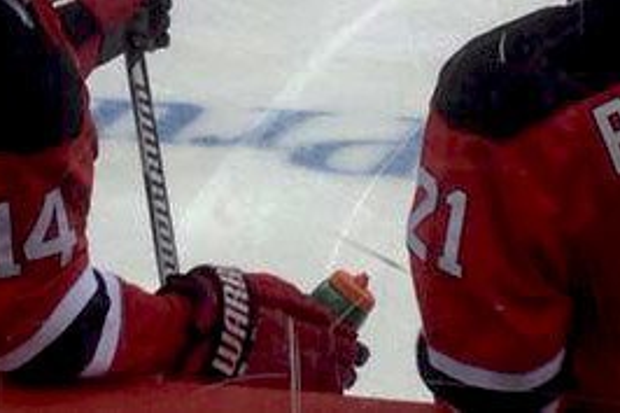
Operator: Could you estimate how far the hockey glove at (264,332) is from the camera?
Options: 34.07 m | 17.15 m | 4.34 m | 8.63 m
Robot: 4.34 m
